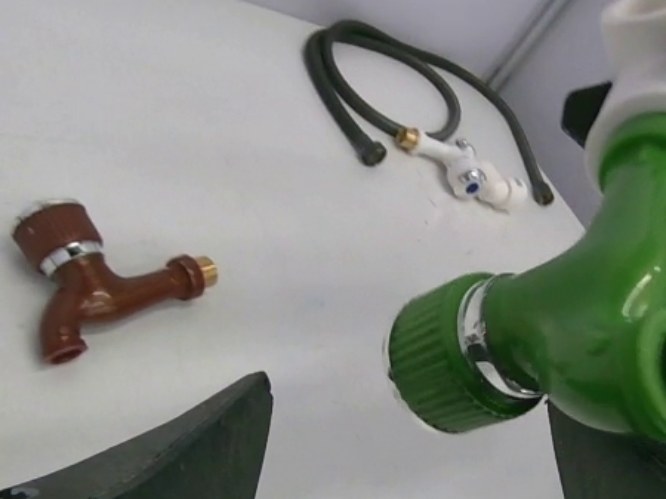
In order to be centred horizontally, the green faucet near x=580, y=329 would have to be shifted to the left.
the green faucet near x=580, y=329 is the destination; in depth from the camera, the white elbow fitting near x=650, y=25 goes closer
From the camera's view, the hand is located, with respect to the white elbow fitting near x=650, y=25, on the left.
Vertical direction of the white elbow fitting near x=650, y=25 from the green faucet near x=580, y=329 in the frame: up
